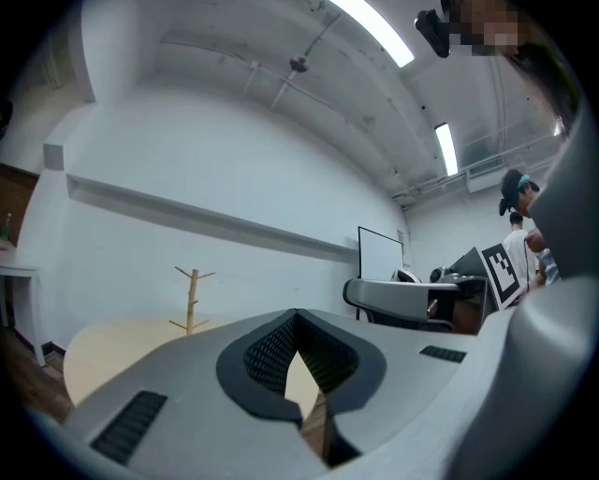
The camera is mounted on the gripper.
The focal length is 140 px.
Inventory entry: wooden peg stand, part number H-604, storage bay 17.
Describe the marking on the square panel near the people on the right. Black-and-white blocky fiducial-style pattern
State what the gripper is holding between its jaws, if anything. Nothing
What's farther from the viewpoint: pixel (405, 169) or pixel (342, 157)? pixel (405, 169)
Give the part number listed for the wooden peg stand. The part number for the wooden peg stand is H-604.
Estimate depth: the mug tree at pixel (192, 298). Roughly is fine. ~0.4 m
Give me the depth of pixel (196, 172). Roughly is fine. ~0.9 m
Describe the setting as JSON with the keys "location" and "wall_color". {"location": "indoor room", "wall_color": "white"}
